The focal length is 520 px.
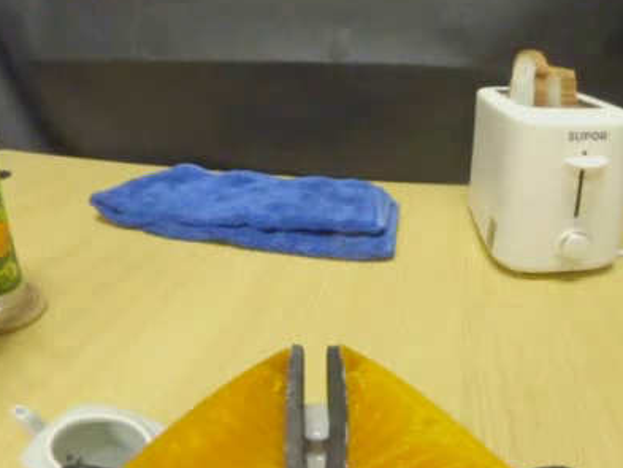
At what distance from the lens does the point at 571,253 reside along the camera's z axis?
0.40 m

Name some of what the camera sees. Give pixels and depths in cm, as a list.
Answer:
- white toaster [552,189]: 38.9 cm
- folded blue cloth [254,211]: 54.6 cm
- white teapot [84,440]: 19.8 cm

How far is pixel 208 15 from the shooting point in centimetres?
65.8

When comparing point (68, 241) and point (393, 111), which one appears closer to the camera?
point (68, 241)

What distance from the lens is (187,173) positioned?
0.67 meters

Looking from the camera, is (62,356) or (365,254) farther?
(365,254)

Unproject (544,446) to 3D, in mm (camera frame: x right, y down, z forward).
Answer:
(127, 145, 242)

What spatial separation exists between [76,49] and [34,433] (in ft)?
2.53

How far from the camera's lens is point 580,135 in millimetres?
361

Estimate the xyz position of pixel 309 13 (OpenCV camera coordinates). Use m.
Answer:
(-0.003, -0.332, 0.614)

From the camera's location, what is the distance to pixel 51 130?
2.779ft

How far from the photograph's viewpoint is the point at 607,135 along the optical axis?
0.36m

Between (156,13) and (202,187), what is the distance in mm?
333

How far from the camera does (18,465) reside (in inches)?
8.68

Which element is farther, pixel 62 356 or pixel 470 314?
pixel 470 314

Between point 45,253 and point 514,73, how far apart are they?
0.56 metres

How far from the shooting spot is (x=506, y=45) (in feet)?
1.79

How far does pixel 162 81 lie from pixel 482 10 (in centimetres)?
48.6
